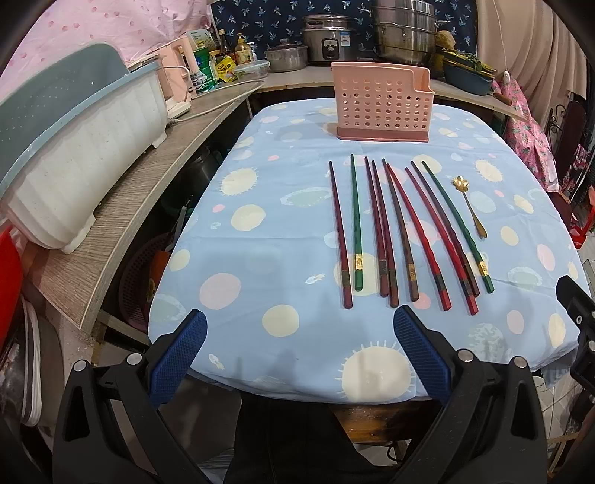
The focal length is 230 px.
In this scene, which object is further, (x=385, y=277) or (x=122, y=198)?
(x=122, y=198)

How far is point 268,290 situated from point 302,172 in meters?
0.20

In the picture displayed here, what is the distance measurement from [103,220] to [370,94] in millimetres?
481

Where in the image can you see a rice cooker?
[327, 41]

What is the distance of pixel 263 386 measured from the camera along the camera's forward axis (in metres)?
0.18

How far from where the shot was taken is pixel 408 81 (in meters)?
0.28

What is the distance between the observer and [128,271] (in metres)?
0.53

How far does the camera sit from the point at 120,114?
252mm

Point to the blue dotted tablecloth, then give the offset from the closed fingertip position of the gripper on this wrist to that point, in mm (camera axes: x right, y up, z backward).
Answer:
[260, 224], offset (-49, 57, -161)

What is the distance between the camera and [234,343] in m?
0.20

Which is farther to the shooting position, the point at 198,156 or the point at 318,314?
the point at 198,156

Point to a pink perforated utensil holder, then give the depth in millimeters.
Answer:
[383, 101], 322 millimeters

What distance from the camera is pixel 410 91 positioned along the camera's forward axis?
296mm

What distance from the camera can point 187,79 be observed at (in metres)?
0.56

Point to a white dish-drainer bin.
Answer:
(85, 156)

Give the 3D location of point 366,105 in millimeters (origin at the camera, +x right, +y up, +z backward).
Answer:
(118, 236, -336)

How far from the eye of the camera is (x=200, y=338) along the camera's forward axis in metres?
0.10

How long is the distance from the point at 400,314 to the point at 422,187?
0.26 m

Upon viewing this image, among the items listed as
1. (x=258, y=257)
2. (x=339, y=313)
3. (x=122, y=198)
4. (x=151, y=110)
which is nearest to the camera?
(x=339, y=313)

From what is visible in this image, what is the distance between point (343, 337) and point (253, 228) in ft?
0.57

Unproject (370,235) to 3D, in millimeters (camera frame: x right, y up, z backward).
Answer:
(84, 7, -258)

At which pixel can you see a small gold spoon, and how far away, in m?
(469, 206), 0.261 m
